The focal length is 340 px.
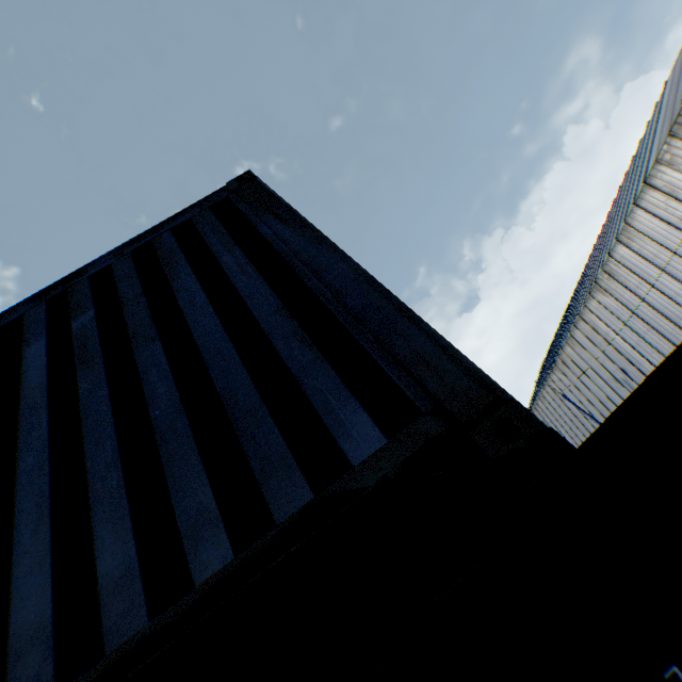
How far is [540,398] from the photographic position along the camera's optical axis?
44.1 m

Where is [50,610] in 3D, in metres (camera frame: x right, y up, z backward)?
(-1.14, -1.05, -1.33)

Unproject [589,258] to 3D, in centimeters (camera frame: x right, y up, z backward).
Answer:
(2748, 912, -3766)

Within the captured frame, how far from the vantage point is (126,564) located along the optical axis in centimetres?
136

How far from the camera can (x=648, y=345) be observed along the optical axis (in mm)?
25156

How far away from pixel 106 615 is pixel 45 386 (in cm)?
144

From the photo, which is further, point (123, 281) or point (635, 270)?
point (635, 270)

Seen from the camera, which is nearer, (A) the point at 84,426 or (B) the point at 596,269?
(A) the point at 84,426

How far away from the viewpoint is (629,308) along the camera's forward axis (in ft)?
83.7

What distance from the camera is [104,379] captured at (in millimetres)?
1989

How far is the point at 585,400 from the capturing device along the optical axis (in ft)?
116

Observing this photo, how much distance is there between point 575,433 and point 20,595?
4876 cm

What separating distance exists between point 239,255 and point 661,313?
101ft

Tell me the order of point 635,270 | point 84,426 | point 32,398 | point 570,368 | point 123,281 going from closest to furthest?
1. point 84,426
2. point 32,398
3. point 123,281
4. point 635,270
5. point 570,368

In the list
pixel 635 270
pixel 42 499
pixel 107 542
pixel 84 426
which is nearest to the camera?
pixel 107 542

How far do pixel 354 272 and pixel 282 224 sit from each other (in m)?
0.79

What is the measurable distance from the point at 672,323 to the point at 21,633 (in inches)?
1250

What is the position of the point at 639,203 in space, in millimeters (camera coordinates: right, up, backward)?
(18805, 8682, -21453)

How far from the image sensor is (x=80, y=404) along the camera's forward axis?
1928 mm

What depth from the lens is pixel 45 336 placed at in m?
2.38

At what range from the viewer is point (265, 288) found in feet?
6.87

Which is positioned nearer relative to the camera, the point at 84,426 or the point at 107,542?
the point at 107,542

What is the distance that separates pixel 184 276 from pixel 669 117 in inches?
1135
